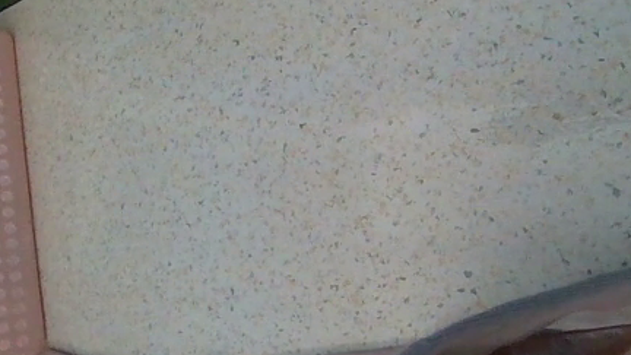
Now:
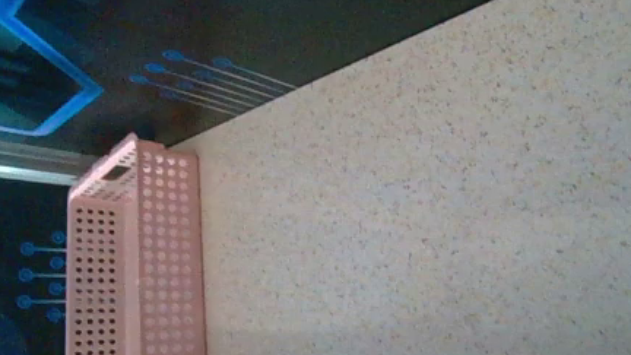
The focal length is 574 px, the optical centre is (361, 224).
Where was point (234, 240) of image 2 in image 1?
[65, 140]
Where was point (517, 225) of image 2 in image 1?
[421, 99]
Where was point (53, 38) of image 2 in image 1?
out of view
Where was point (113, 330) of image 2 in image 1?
out of view
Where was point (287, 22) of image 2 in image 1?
out of view
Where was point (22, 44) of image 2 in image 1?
out of view
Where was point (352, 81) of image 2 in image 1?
out of view
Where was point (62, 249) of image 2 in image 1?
out of view
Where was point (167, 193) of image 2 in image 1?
out of view
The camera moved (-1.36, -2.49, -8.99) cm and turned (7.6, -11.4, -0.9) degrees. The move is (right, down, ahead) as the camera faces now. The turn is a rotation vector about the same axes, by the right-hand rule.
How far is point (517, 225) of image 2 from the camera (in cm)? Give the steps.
In image 1: (421, 99)
Lens distortion: small
Corrected for the turn = (421, 99) rotated by (-7.6, 11.4, 0.9) degrees = (540, 176)
Parallax in y = 176 − 225 = -49 px
Pixels from centre = 176 − 224 = -48 px
Depth = (focal length × move down − pixels from centre × move ahead) ÷ parallax = (574 × (-2.49) − (-48) × (-8.99)) ÷ (-49) = (-1429.26 − 431.52) ÷ (-49) = -1860.78 ÷ (-49) = 38.0 cm
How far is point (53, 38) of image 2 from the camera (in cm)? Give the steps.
In image 1: out of view, so can't triangulate
Estimated depth ≈ 47.1 cm
